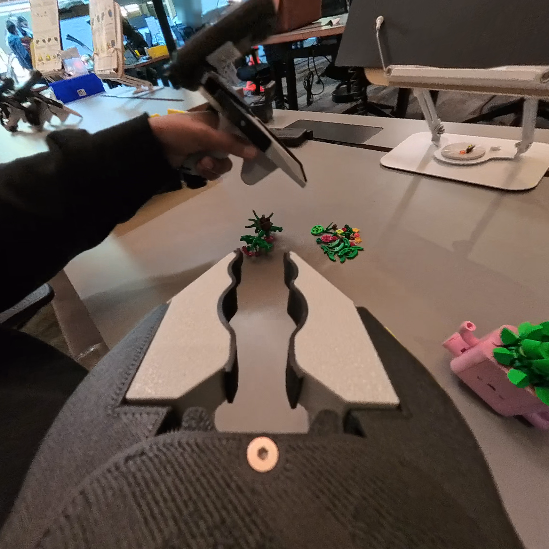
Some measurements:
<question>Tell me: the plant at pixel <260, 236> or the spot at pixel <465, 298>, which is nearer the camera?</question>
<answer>the spot at pixel <465, 298></answer>
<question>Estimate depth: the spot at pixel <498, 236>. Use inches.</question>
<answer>12.8 inches</answer>
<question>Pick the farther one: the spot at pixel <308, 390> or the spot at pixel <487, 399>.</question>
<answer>the spot at pixel <487, 399></answer>
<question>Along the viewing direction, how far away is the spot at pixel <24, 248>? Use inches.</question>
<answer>9.7 inches</answer>
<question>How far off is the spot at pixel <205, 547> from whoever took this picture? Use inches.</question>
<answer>1.5 inches</answer>
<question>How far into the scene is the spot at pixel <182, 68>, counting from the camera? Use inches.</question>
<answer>10.6 inches</answer>
